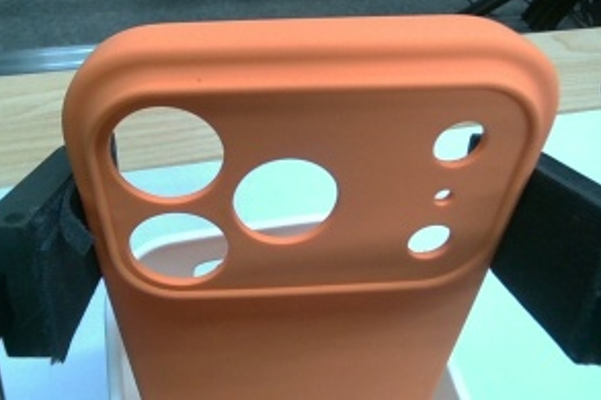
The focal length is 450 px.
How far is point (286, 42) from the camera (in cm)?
6.3
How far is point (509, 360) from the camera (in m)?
0.23
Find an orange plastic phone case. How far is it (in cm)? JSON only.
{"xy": [325, 314], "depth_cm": 8.9}
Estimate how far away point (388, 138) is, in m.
0.07
